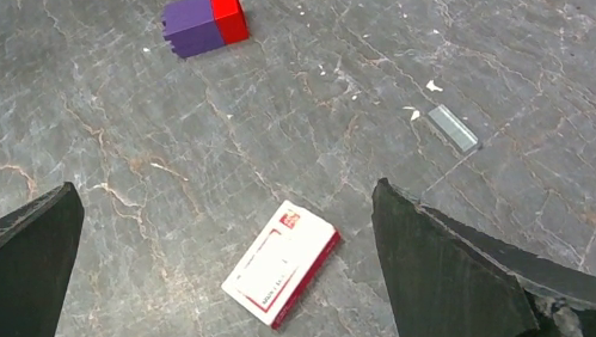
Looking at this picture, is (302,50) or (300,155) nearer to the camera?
(300,155)

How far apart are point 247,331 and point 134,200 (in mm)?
122

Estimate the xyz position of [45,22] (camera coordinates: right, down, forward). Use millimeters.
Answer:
(-236, -137, 450)

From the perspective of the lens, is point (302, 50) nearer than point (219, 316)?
No

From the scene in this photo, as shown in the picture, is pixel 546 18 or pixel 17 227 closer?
pixel 17 227

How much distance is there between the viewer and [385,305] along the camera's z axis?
0.304m

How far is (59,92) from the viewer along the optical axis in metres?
0.411

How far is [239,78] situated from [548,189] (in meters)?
0.215

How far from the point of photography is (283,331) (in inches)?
12.03

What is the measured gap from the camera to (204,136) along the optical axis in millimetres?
369

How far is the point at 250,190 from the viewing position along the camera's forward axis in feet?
1.136

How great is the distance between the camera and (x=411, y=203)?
127 mm

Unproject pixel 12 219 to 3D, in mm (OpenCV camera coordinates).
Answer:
(-62, 11, 105)

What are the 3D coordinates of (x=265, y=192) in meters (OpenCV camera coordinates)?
(-0.022, 0.016, 0.344)

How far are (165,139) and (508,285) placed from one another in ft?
1.049

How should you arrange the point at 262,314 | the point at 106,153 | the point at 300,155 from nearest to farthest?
1. the point at 262,314
2. the point at 300,155
3. the point at 106,153

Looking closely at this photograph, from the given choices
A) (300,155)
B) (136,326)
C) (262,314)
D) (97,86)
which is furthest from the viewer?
(97,86)

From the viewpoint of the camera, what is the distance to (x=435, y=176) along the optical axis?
0.332m

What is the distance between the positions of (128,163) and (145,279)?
0.089 metres

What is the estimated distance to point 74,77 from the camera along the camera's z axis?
41.5 centimetres

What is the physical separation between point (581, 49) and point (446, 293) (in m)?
0.308

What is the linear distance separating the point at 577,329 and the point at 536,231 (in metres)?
0.261

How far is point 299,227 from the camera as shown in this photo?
314 mm
